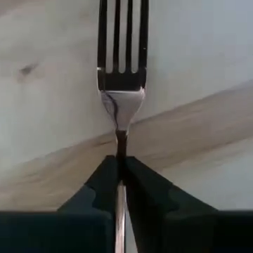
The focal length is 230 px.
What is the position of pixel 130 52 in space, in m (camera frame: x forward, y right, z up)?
(0.100, 0.002, 0.032)

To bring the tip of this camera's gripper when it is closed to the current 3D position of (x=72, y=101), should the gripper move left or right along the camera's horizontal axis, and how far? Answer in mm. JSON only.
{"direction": "left", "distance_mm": 25}

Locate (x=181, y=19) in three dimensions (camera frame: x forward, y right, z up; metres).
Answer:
(0.109, 0.025, 0.050)

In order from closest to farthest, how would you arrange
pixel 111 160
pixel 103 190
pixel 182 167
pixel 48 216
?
pixel 48 216 < pixel 103 190 < pixel 111 160 < pixel 182 167

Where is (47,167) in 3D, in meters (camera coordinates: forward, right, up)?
(0.112, -0.040, -0.021)

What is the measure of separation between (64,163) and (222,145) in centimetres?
8.1

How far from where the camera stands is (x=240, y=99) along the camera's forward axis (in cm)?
11.8

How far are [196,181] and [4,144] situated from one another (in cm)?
10.0

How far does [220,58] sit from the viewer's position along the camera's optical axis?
114mm

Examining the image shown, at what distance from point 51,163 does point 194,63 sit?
86mm

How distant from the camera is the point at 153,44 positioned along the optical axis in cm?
10.9

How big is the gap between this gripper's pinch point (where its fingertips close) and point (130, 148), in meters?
0.01

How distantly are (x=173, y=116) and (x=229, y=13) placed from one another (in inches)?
2.13

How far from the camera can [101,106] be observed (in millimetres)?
111

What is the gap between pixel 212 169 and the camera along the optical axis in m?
0.12

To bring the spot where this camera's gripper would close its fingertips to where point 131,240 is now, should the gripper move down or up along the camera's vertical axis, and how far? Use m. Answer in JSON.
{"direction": "down", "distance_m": 0.042}

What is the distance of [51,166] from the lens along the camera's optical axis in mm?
113

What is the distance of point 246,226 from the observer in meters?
0.04

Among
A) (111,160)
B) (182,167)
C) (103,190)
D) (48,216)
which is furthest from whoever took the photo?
(182,167)

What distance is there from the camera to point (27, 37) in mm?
102

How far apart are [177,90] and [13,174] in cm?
9.2

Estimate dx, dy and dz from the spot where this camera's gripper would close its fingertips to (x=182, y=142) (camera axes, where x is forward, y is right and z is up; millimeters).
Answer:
(9, 29, 12)

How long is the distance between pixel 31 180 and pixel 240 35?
124 mm

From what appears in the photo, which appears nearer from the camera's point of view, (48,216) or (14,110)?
(48,216)

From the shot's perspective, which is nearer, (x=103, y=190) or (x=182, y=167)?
(x=103, y=190)

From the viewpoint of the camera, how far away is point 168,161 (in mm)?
119

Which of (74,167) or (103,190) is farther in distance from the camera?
(74,167)
